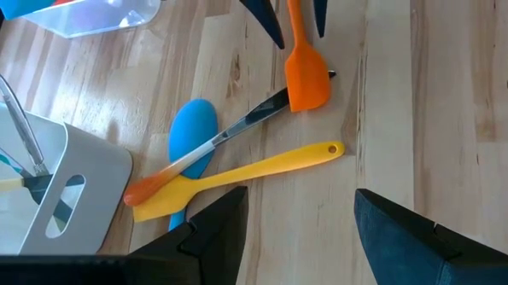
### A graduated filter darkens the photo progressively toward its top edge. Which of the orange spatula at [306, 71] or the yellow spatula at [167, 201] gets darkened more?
The orange spatula

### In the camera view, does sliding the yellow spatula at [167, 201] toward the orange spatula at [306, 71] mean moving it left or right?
Right

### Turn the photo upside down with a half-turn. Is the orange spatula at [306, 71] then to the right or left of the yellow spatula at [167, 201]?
Left

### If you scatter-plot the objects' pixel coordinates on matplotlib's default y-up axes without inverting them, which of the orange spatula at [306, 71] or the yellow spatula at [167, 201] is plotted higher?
The yellow spatula

